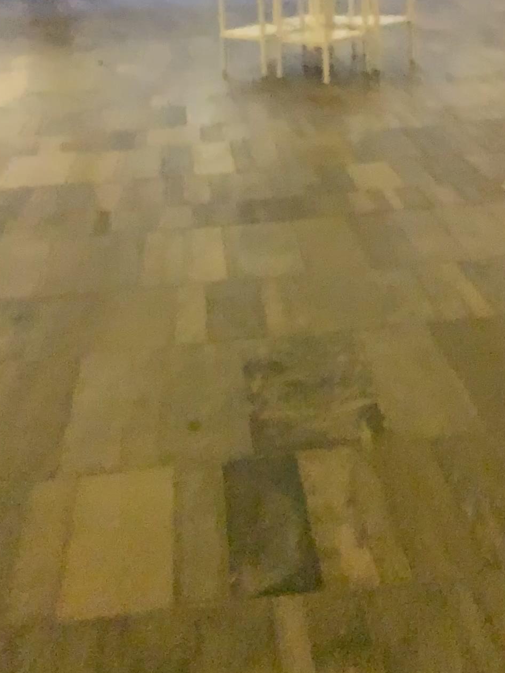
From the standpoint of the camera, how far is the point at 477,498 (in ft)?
5.97

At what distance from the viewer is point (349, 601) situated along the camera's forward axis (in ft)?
5.20

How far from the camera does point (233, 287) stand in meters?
2.90

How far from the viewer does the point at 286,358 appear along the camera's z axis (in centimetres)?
243

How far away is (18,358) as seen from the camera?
2.53m

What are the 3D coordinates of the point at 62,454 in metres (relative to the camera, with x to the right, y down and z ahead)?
(-0.46, 0.28, 2.08)

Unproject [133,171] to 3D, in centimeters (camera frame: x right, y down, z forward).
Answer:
(-58, -82, 423)

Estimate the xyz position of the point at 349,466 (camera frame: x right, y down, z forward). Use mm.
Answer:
(223, 297, 1965)

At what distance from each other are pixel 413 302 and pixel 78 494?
126 cm

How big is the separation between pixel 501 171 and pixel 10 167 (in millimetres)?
2457

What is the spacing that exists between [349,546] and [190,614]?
35 centimetres

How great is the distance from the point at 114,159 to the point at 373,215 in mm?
1617

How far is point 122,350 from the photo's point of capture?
253 cm

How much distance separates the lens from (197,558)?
1715mm

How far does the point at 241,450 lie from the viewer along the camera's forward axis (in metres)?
2.05

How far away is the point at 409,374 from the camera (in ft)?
7.56

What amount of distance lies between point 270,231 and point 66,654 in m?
2.11
